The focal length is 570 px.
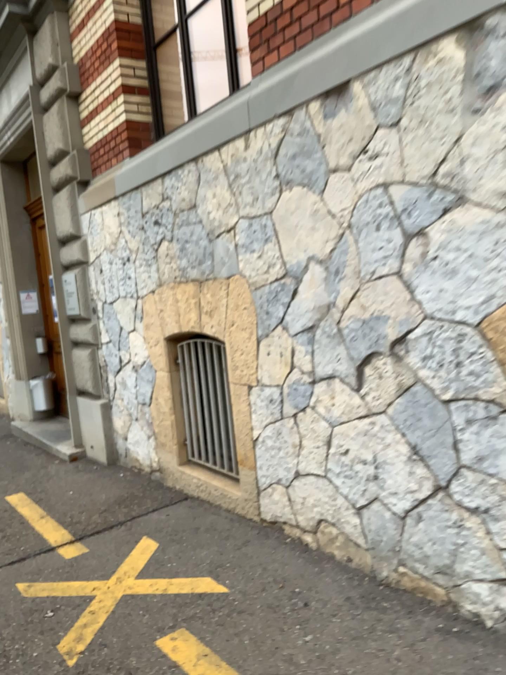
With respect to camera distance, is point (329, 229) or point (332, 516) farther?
point (332, 516)

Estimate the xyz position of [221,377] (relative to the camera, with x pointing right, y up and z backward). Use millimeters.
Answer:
(-205, -315, -3803)

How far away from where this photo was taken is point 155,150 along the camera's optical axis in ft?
12.8

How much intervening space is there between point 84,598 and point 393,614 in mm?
1512

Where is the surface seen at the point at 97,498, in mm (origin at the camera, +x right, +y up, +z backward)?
(-1178, -1284, -4320)

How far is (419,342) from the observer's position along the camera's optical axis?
2.32 m

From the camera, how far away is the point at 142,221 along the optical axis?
433 cm

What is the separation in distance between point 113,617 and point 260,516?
111 centimetres

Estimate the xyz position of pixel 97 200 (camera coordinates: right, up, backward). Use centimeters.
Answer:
(-131, 110, -482)

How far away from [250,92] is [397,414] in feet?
6.11

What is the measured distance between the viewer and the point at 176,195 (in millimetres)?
3836

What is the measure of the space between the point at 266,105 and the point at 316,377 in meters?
1.42

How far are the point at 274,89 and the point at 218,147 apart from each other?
59cm

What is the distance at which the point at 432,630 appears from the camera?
2.23 meters

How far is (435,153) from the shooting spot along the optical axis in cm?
213

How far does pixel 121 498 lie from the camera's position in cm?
427

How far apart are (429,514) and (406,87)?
1741 mm

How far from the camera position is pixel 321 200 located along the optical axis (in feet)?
8.74

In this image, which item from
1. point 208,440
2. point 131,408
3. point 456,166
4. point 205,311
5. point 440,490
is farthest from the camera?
point 131,408

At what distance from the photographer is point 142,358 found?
183 inches

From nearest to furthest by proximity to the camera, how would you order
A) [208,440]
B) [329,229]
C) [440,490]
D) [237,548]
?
[440,490], [329,229], [237,548], [208,440]

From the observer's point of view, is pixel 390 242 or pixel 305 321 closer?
pixel 390 242

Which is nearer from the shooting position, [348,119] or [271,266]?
[348,119]
